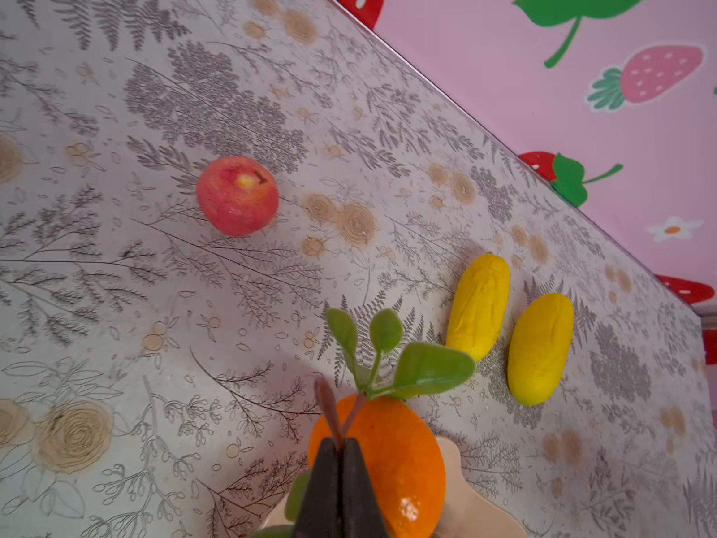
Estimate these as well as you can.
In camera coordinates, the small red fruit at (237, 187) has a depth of 21.5 cm.
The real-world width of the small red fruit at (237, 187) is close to 5.5 cm.
